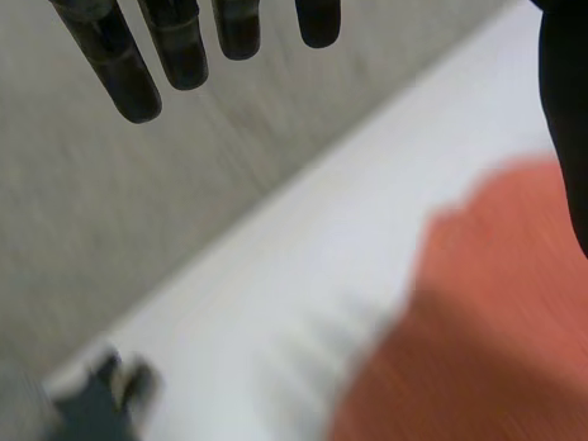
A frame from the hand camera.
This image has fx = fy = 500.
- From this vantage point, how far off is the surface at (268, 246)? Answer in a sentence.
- The distance between the lens and the surface at (268, 246) is 55 centimeters.
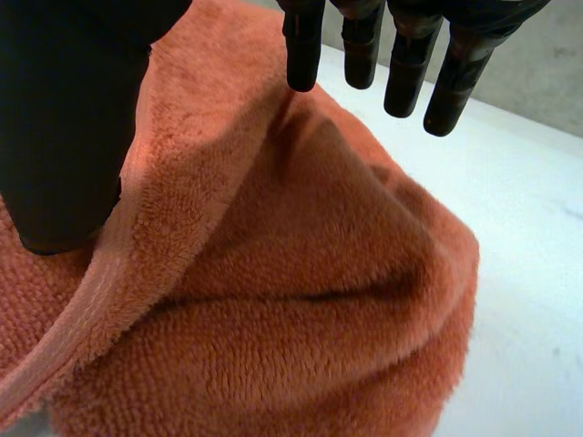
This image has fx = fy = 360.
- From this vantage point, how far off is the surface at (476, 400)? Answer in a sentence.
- The distance between the lens and the surface at (476, 400) is 14 centimeters.
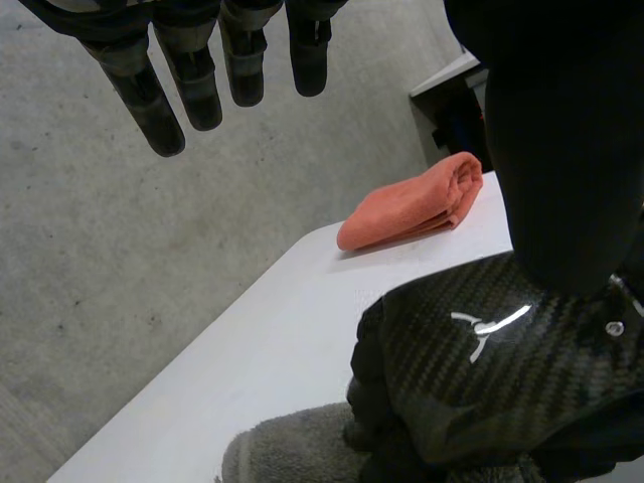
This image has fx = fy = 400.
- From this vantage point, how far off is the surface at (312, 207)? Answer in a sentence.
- The distance between the lens and the surface at (312, 207) is 104 centimeters.
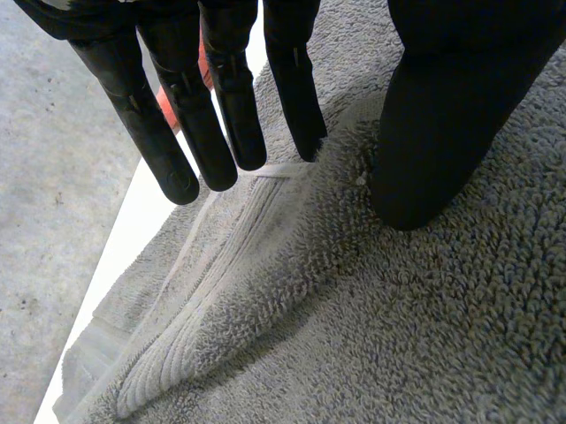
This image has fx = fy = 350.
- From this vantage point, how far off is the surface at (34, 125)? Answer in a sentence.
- The distance between the lens and the surface at (34, 125) is 70 centimeters.
